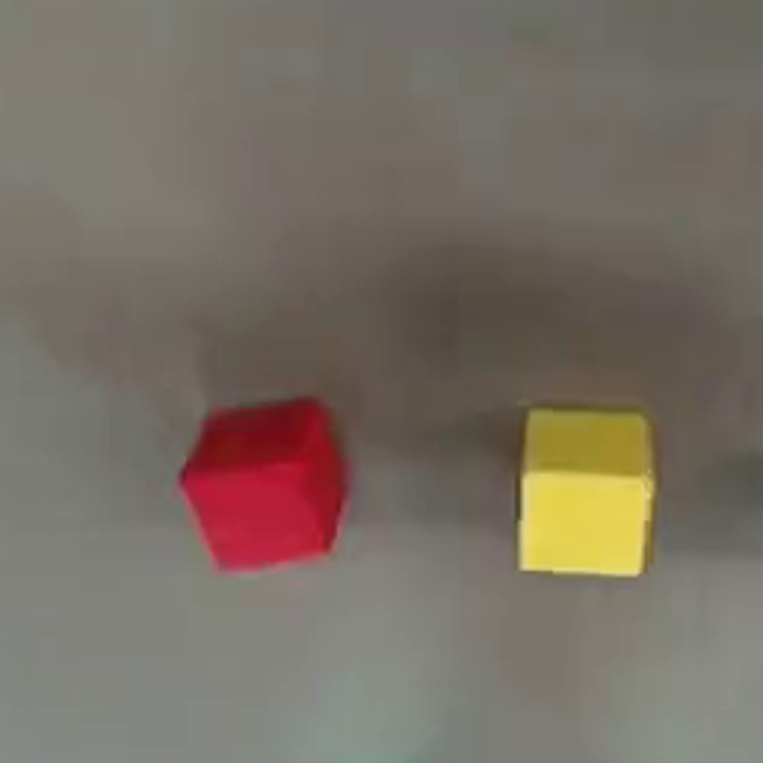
width check, the yellow cube at column 587, row 480 vs 35 millimetres: is it wider
[A] No
[B] Yes

B

Could you estimate how far the yellow cube at column 587, row 480 is from the camera?
[A] 438 millimetres
[B] 208 millimetres
[C] 923 millimetres

A

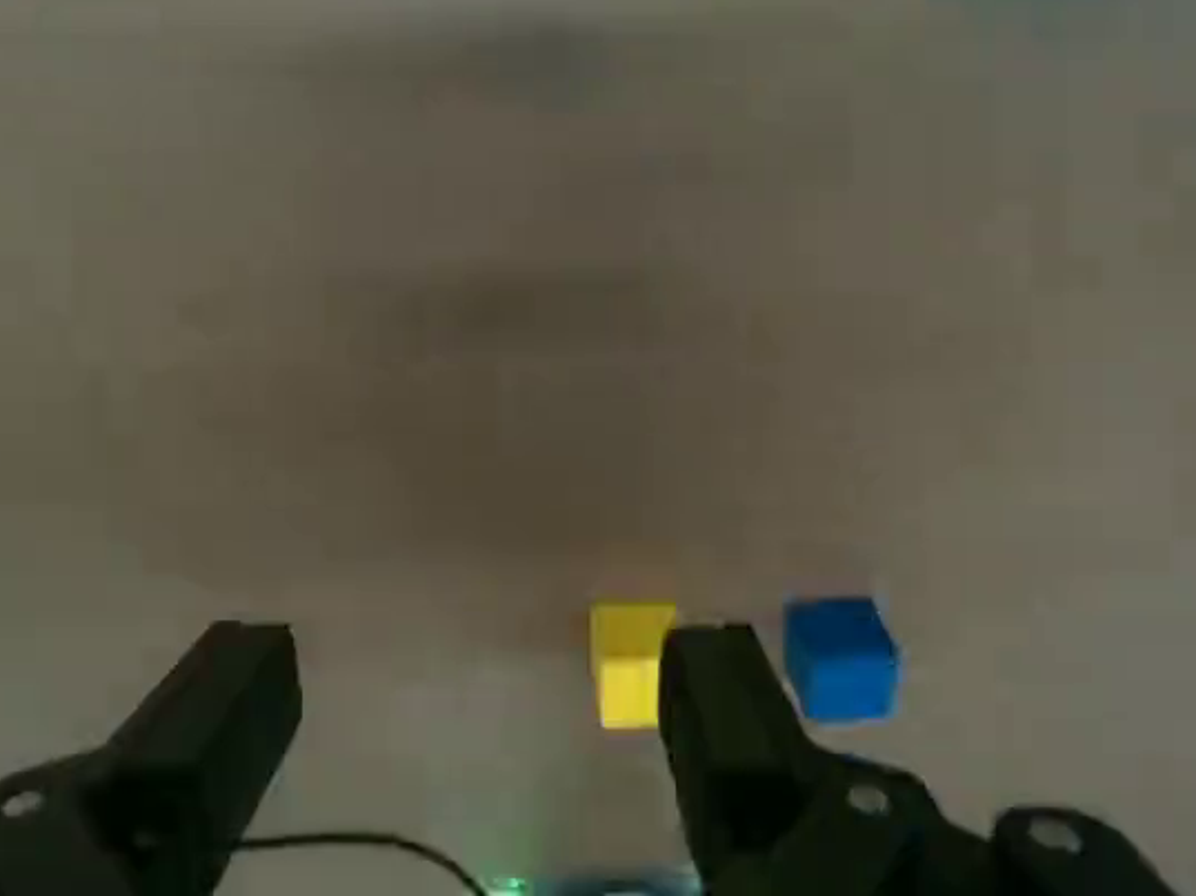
width check, the blue cube at column 841, row 652 vs 34 millimetres: is it wider
[A] No
[B] Yes

B

Could you estimate how far the yellow cube at column 630, row 630 is from the camera?
[A] 801 millimetres
[B] 1323 millimetres
[C] 485 millimetres
[D] 294 millimetres

C

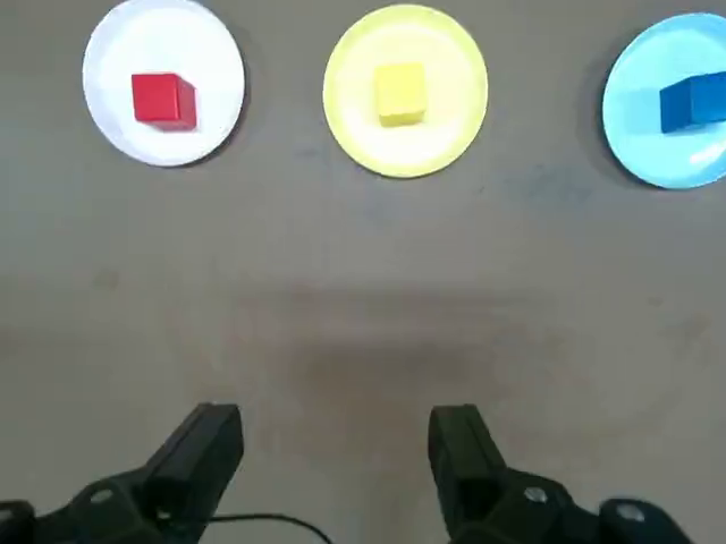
Could you estimate how far the red cube at column 165, row 101 is from the camera?
[A] 464 millimetres
[B] 237 millimetres

A

